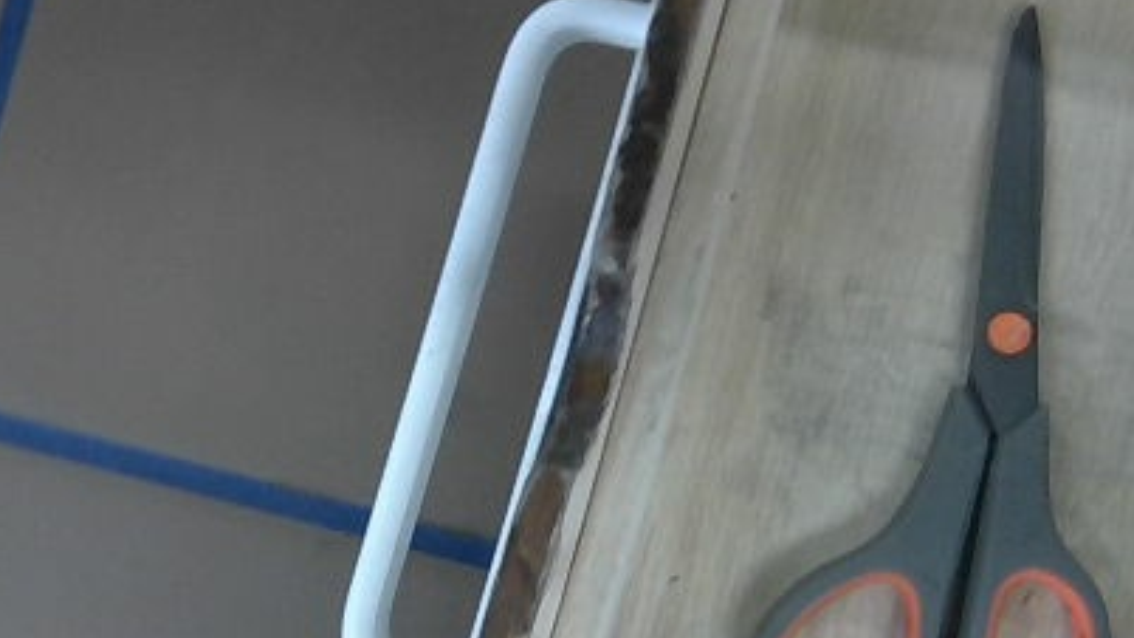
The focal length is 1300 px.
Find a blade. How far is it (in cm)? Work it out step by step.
Location: (1005, 379)
Edge pixels: (1002, 430), (1013, 29)
Size in pixels = √((1013 − 1002)² + (430 − 29)²) = 401 px
Actual size ≈ 9.8 cm
Distance = focal length × actual size / size in pixels = 1300 × 9.8 / 401 = 31.8 cm
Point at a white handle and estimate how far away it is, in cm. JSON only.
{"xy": [610, 21], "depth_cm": 29.4}
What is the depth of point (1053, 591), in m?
0.301
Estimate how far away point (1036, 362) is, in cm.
30.6
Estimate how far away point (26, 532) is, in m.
0.433
